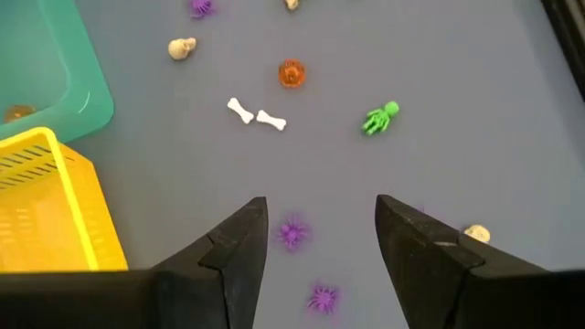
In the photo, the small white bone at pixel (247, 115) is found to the left of the gripper.
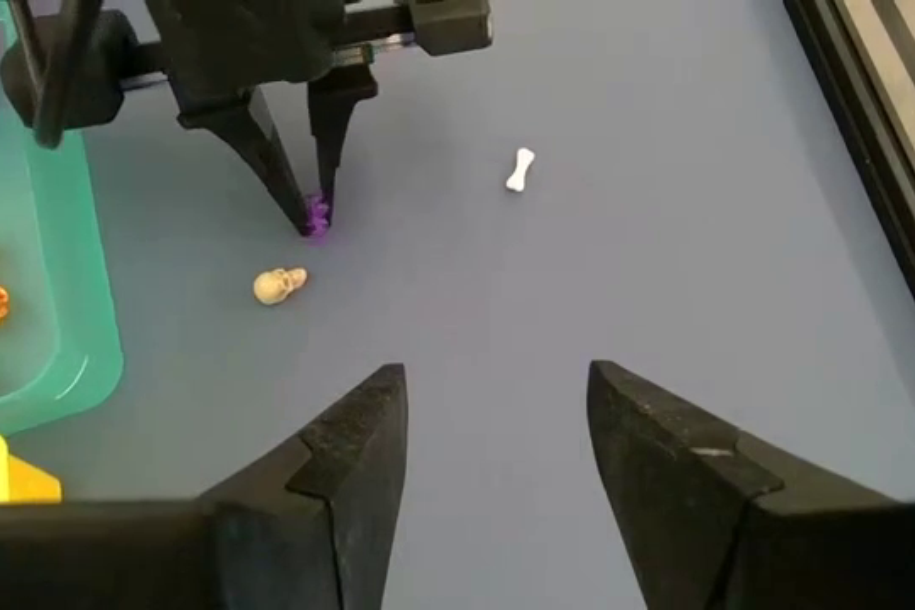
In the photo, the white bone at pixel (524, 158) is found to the right of the gripper.
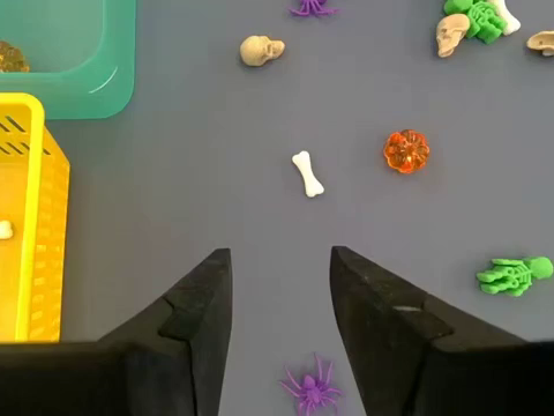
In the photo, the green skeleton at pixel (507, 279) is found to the right of the gripper.
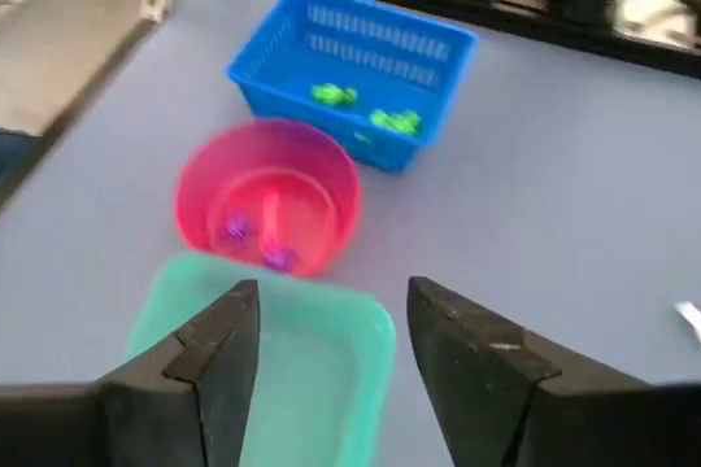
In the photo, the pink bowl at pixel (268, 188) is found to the left of the gripper.
